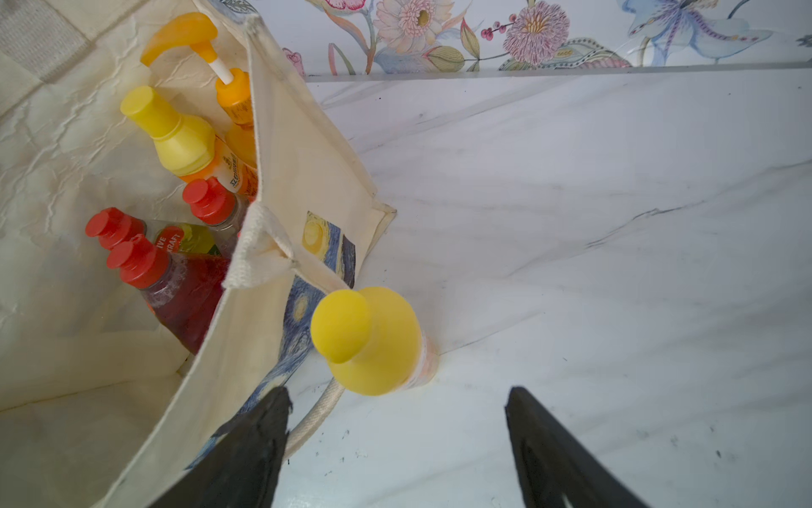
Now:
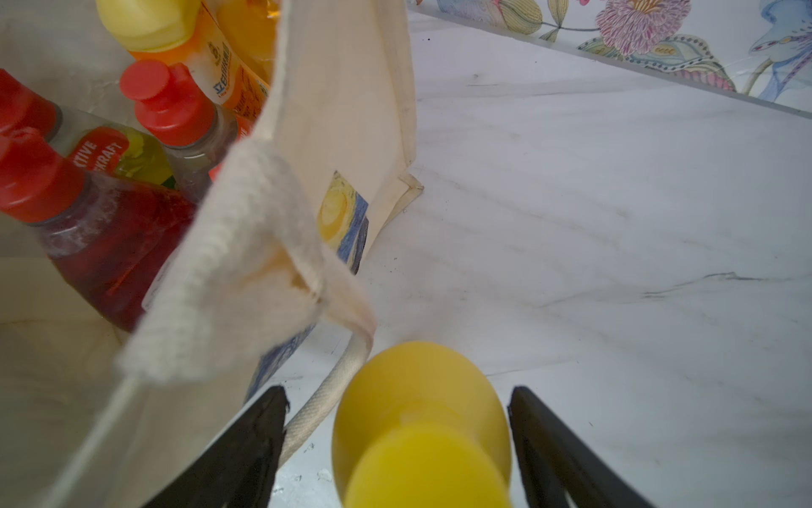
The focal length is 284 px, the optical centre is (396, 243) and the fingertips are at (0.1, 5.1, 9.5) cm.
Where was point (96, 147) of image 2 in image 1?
[166, 240]
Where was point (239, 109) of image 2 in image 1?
[248, 192]
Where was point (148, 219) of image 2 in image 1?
[204, 275]
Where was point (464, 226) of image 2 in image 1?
[434, 231]
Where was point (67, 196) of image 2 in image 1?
[162, 268]
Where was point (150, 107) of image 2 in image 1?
[199, 205]
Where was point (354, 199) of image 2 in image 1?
[327, 226]
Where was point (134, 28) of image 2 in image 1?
[181, 163]
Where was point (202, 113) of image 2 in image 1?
[228, 201]
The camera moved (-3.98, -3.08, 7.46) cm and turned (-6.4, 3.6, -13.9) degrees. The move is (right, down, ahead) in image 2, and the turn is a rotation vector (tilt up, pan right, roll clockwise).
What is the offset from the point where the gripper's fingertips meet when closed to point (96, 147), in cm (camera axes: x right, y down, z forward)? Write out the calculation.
Match in image 1: (166, 240)
Lens distortion: small
Without the rotation = (166, 240) rotated by (6.4, -3.6, 13.9) degrees = (142, 145)
Disparity in x = 142 − 96 = 46 px
Pixels from centre = 142 − 396 = -254 px
Depth = (focal length × move right − pixels from centre × move ahead) ÷ disparity = (284 × (-3.98) − (-254) × 7.46) ÷ 46 = (-1130.32 − (-1894.84)) ÷ 46 = 764.52 ÷ 46 = 16.6 cm
Right of the camera ≈ -17.6 cm
Down from the camera ≈ -5.2 cm
From the fingertips = (right, down, depth) − fingertips = (-17.6, -5.2, 16.6) − (0.1, 5.1, 9.5) = (-17.7, -10.3, 7.1) cm
Between the fingers? no
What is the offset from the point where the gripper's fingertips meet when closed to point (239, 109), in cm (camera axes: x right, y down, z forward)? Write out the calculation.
Match in image 1: (248, 192)
Lens distortion: small
Without the rotation = (248, 192) rotated by (6.4, -3.6, 13.9) degrees = (241, 117)
Disparity in y = 117 − 109 = 8 px, too small to triangulate
Depth ≈ 19.1 cm
Right of the camera ≈ -10.5 cm
Down from the camera ≈ -8.4 cm
From the fingertips = (right, down, depth) − fingertips = (-10.5, -8.4, 19.1) − (0.1, 5.1, 9.5) = (-10.6, -13.5, 9.6) cm
Between the fingers? no
